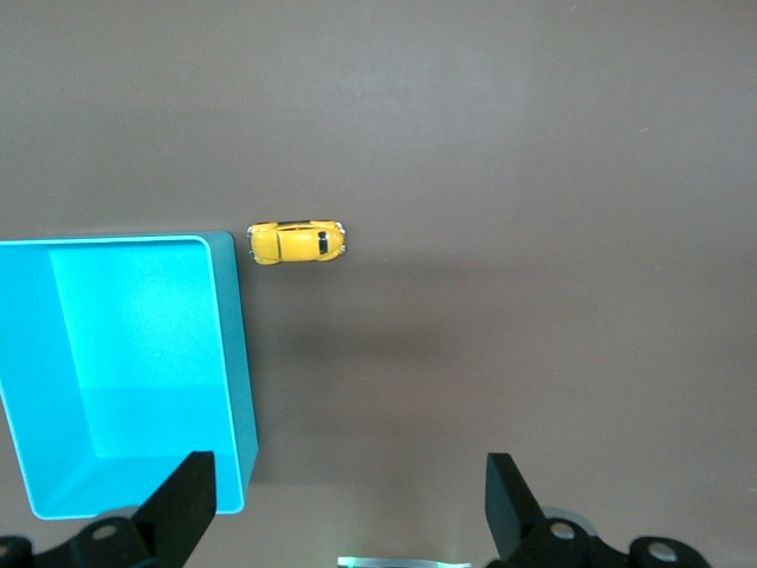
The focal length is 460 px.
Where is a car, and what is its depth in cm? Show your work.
Pixel: (298, 243)
Edges: (250, 244), (346, 240)
Span in pixels = sqrt((346 - 250)^2 + (244 - 240)^2) = 96 px
True span: about 10.8 cm
Depth = focal length * true span / span in pixels = 460 * 10.8 / 96 = 51.8 cm
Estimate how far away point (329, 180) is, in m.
0.520
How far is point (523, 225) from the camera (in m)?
0.534
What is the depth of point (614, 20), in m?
0.478
